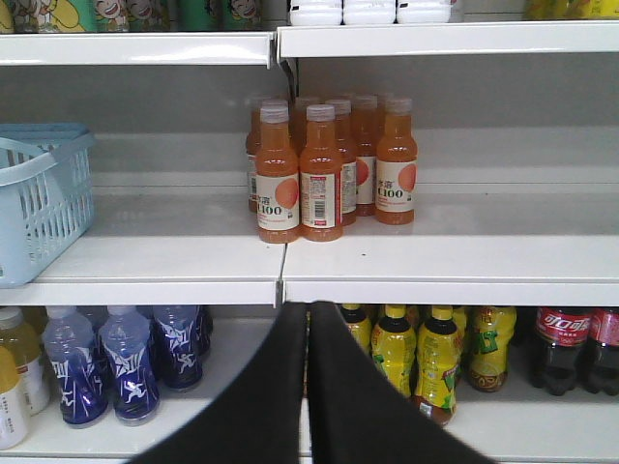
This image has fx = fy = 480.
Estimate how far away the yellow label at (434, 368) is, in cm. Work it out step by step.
True size ≈ 5.2 cm
Edge pixels: (420, 367), (456, 370)
Apparent size = √((456 − 420)² + (370 − 367)²) = 36 px
Distance from the camera = focal length × true size ÷ apparent size = 480 × 5.2 ÷ 36 = 69.3 cm
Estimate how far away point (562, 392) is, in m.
0.82
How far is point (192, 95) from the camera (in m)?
0.88
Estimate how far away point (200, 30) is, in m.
0.77
